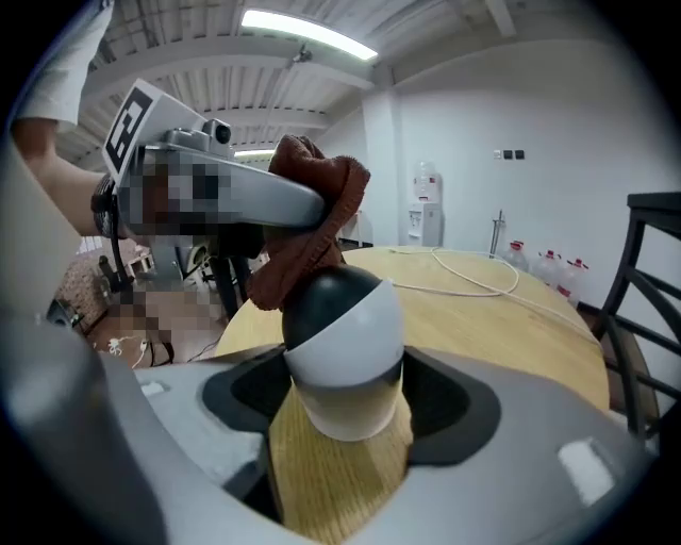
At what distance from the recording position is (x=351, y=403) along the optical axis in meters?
0.070

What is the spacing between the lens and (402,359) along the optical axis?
0.080 metres

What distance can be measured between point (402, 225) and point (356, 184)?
86.31 inches

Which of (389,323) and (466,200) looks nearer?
(389,323)

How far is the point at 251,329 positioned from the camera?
203mm

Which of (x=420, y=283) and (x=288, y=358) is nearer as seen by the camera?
(x=288, y=358)

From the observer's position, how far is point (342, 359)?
0.065 m

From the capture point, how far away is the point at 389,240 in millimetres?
2247

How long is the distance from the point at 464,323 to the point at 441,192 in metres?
1.990

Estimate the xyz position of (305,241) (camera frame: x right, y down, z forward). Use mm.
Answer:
(-24, -17, 98)

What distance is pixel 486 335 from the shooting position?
0.470 ft

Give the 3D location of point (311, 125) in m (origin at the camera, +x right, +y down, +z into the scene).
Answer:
(-0.664, -2.856, 2.545)

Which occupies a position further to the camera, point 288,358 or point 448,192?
point 448,192

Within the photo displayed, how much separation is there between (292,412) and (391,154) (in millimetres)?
2389

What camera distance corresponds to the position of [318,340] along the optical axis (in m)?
0.066

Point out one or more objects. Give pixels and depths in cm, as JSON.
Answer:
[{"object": "cloth", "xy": [342, 183], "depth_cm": 9.0}]

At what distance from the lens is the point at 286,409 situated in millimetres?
109

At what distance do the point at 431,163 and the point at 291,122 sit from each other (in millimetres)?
2679
